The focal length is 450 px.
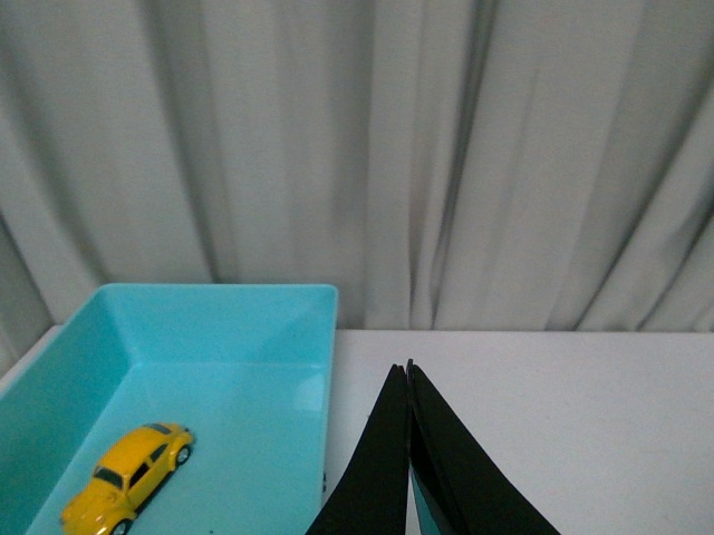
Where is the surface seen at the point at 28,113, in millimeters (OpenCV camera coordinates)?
(-292, -143, 392)

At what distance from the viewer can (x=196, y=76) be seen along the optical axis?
1.275 ft

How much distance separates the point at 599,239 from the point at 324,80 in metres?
0.33

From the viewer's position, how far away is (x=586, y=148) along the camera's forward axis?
0.40m

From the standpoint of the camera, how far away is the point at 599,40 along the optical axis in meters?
0.35

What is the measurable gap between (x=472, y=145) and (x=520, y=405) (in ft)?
0.87

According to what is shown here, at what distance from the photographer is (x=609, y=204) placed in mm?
452

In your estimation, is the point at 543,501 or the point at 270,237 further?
the point at 270,237

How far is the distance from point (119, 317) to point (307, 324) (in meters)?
0.19

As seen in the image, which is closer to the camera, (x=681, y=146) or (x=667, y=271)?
(x=681, y=146)

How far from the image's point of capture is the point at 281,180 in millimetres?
428

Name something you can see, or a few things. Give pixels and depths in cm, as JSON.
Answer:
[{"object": "yellow beetle toy", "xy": [126, 476], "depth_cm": 33.4}]

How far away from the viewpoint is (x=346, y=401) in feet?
1.49

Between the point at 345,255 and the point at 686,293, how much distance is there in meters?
0.39

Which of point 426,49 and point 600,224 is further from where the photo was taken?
point 600,224

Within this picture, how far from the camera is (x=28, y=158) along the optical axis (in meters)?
0.40

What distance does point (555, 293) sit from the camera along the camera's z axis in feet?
1.64

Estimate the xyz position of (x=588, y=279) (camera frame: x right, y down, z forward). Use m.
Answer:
(0.265, 0.006, 0.505)
